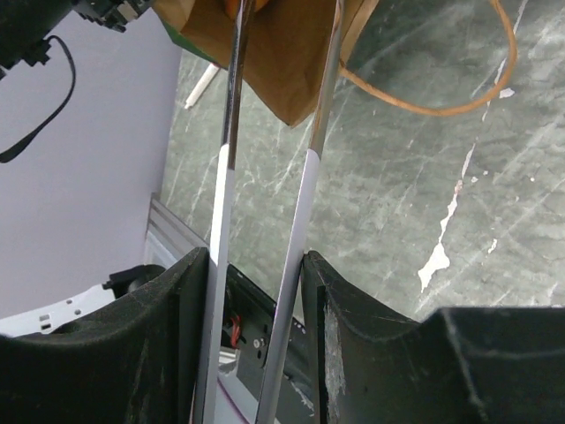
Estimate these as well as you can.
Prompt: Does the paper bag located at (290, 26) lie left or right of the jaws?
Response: Right

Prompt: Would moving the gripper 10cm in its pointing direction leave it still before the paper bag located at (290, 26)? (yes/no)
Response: Yes

